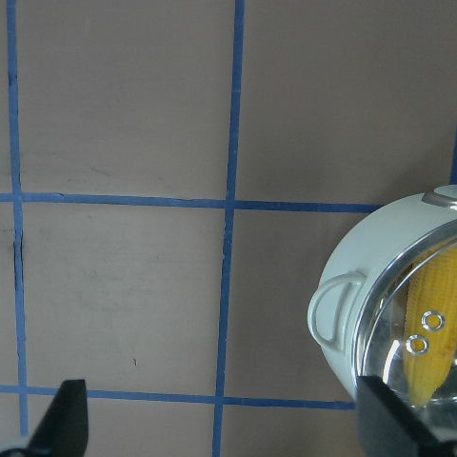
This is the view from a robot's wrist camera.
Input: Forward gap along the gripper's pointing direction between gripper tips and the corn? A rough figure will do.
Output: 24 centimetres.
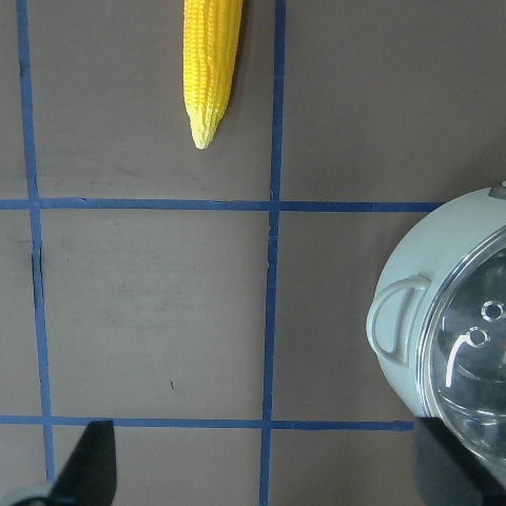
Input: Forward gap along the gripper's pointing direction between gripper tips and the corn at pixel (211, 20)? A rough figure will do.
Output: 27 centimetres.
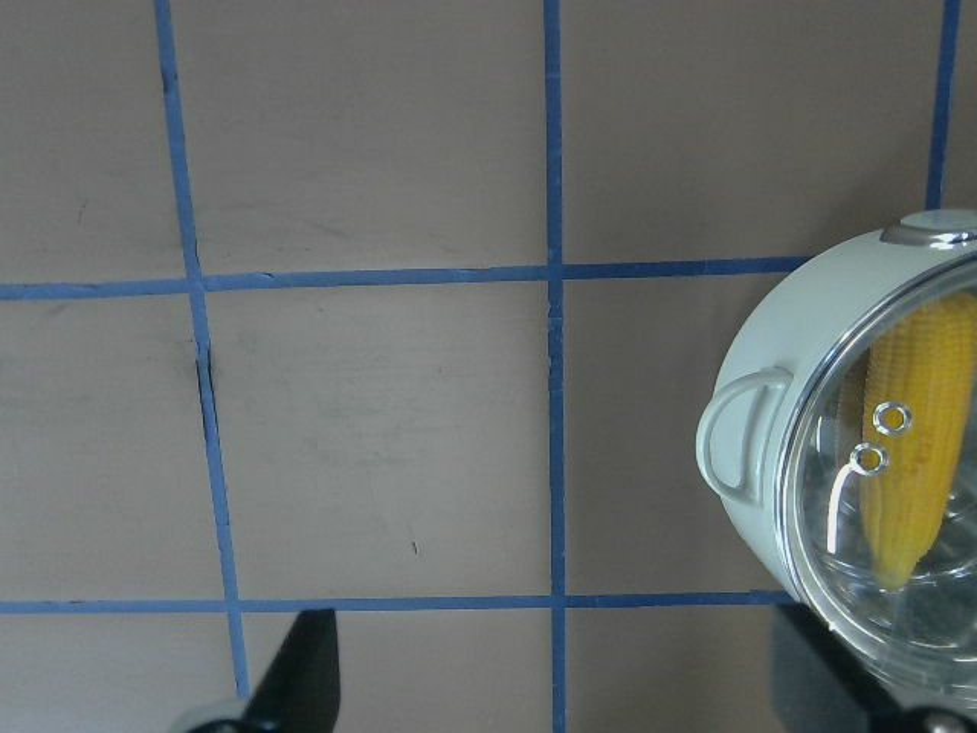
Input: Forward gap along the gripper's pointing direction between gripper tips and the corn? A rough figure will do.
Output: 22 centimetres.
